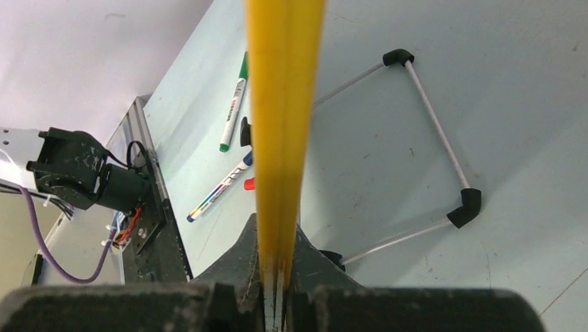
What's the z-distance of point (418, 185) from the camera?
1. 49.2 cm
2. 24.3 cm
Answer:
2.
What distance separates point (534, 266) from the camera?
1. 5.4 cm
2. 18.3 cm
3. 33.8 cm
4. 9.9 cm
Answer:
2.
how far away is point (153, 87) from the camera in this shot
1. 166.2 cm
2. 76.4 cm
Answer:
2.
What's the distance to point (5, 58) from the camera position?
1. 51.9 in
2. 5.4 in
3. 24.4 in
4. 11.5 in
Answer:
3.
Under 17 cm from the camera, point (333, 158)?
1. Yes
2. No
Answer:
2.
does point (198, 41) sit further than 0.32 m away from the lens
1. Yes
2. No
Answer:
1.
